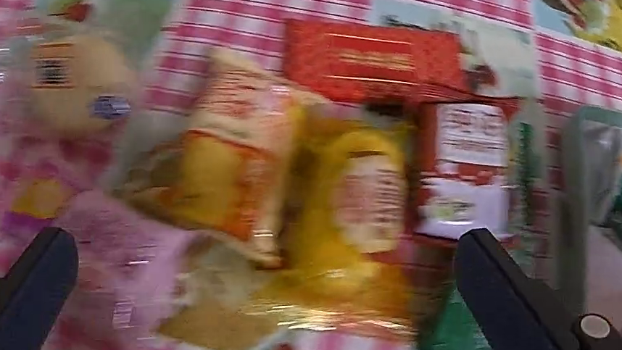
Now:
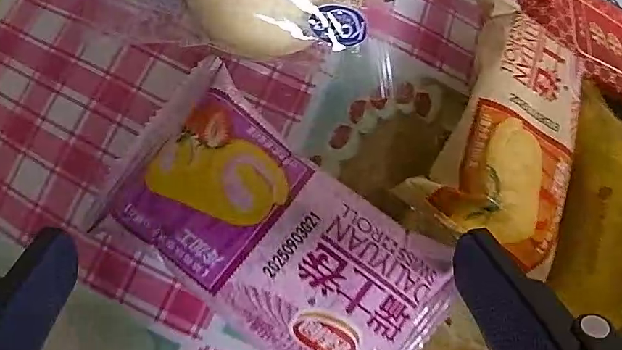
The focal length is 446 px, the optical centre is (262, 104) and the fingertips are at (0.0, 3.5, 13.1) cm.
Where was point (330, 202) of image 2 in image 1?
[94, 207]
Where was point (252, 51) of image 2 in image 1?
[77, 133]
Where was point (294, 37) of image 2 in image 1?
[90, 120]
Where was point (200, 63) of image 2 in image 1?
[45, 144]
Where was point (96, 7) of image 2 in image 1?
out of view
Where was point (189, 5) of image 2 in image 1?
[35, 112]
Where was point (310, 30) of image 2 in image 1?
[94, 113]
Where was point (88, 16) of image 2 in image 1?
out of view
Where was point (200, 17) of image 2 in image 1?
[39, 119]
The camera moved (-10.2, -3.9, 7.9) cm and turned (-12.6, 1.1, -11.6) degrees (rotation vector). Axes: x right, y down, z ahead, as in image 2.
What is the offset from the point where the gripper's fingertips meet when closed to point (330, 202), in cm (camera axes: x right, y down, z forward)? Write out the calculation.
In image 1: (94, 207)
Lens distortion: too large to triangulate
Depth ≈ 11.1 cm
Right of the camera = (x - centre x) × depth / focal length = (330 - 262) × 11.1 / 446 = 1.7 cm
Down from the camera = (y - centre y) × depth / focal length = (202 - 104) × 11.1 / 446 = 2.4 cm
From the fingertips = (right, down, depth) - fingertips = (1.7, 2.4, 11.1) - (0.0, 3.5, 13.1) = (1.7, -1.1, -2.0) cm
If I closed now, would that point be between the fingertips? maybe
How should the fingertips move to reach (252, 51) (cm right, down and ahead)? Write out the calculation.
In image 1: (77, 133)
Lens distortion: too large to triangulate
Depth ≈ 14.5 cm
Right of the camera = (x - centre x) × depth / focal length = (252 - 262) × 14.5 / 446 = -0.3 cm
Down from the camera = (y - centre y) × depth / focal length = (51 - 104) × 14.5 / 446 = -1.7 cm
From the fingertips = (right, down, depth) - fingertips = (-0.3, -1.7, 14.5) - (0.0, 3.5, 13.1) = (-0.3, -5.2, 1.4) cm
If I closed now, would that point be between the fingertips? no
